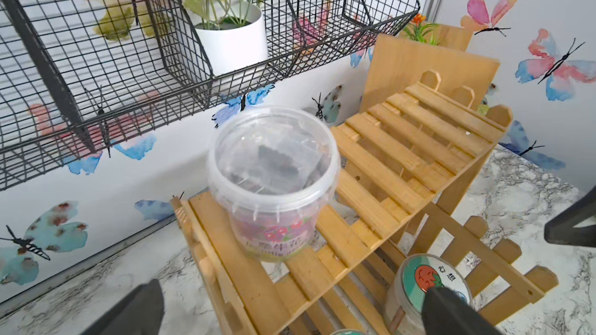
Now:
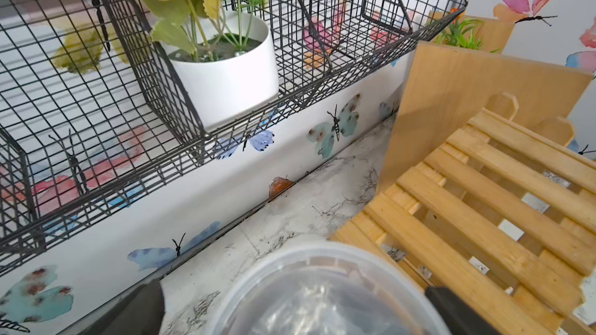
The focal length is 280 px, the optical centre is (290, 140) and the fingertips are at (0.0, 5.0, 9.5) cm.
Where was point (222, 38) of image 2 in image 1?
[227, 19]
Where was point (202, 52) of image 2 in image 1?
[213, 26]
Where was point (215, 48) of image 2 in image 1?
[222, 26]
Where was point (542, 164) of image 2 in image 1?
[448, 117]
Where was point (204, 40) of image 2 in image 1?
[215, 18]
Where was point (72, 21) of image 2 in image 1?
out of view
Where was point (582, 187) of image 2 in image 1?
[471, 130]
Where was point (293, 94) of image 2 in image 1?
[276, 60]
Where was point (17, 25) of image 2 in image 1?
out of view
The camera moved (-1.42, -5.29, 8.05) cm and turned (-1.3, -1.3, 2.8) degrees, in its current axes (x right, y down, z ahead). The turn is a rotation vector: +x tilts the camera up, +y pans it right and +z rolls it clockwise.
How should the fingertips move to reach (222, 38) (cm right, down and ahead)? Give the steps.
In image 1: (227, 19)
Lens distortion: small, but non-square pixels can throw off triangulation
Estimated depth ≈ 21.3 cm
Right of the camera ≈ -5.2 cm
Down from the camera ≈ -7.3 cm
Offset = (right, down, depth) - fingertips = (-5.2, -7.3, 21.3) - (0.0, 5.0, 9.5) = (-5.2, -12.3, 11.8) cm
Between the fingers? no
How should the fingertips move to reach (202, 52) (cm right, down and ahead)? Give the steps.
In image 1: (213, 26)
Lens distortion: small, but non-square pixels can throw off triangulation
Estimated depth ≈ 19.6 cm
Right of the camera ≈ -6.2 cm
Down from the camera ≈ -5.7 cm
Offset = (right, down, depth) - fingertips = (-6.2, -5.7, 19.6) - (0.0, 5.0, 9.5) = (-6.2, -10.7, 10.1) cm
Between the fingers? no
